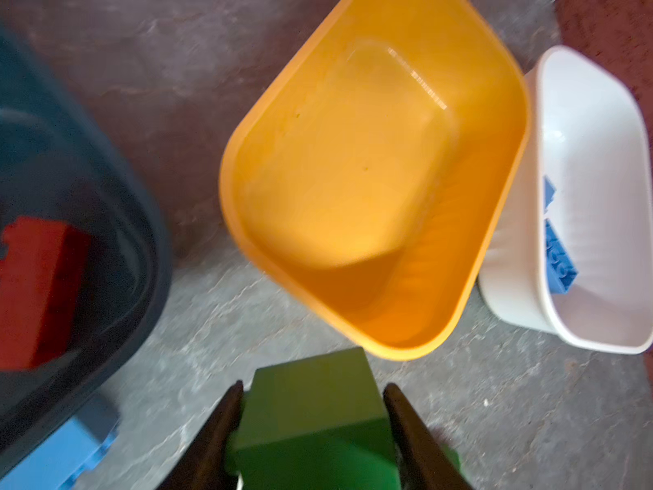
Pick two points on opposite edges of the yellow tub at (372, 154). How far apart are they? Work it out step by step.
Actual size ~ 16.3 cm
Edge pixels: (282, 71), (490, 235)
Size in the image = sqrt((490 - 282)**2 + (235 - 71)**2) = 265 px
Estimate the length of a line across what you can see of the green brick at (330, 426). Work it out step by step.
Actual size ~ 3.6 cm
Edge pixels: (232, 442), (388, 417)
Size in the image = sqrt((388 - 232)**2 + (442 - 417)**2) = 158 px
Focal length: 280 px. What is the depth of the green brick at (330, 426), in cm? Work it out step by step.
Distance from the camera = focal length * actual size / size in the image = 280 * 3.6 / 158 = 6.4 cm
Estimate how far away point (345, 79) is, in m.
0.234
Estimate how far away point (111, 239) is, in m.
0.163
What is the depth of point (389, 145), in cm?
24.5
